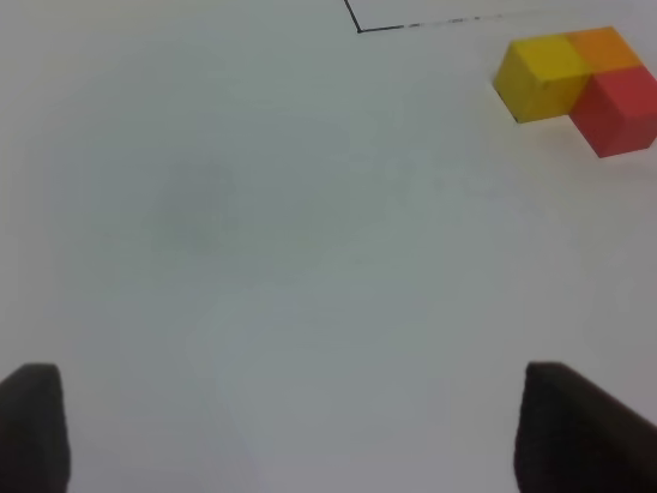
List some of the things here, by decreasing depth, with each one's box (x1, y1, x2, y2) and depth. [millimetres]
- orange cube: [567, 26, 643, 73]; 475 mm
- yellow cube: [494, 35, 592, 122]; 460 mm
- red cube: [571, 66, 657, 157]; 448 mm

